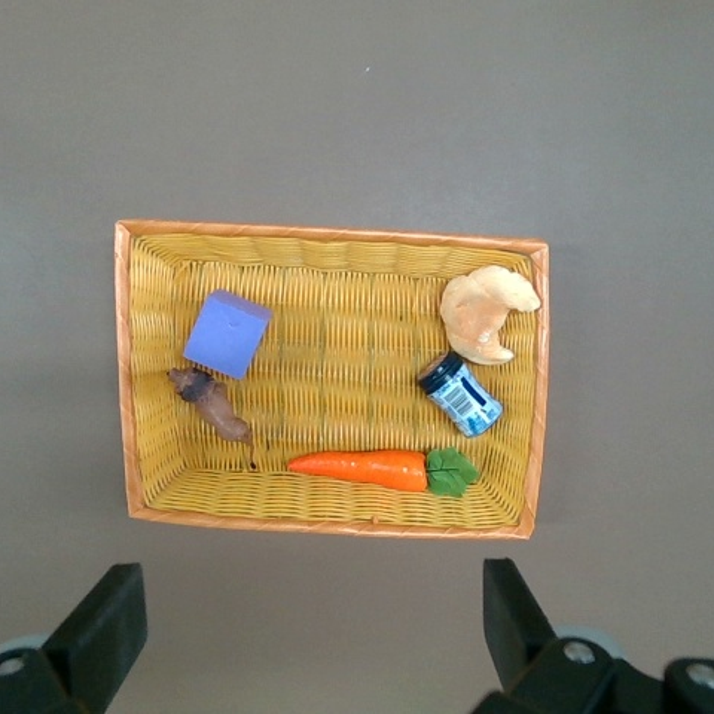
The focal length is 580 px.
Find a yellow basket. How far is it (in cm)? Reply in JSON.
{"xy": [353, 296], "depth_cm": 57.2}
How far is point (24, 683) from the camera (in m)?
0.098
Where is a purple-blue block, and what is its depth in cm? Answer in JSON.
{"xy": [229, 326], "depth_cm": 51.8}
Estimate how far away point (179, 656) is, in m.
0.629
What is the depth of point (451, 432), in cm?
58.7
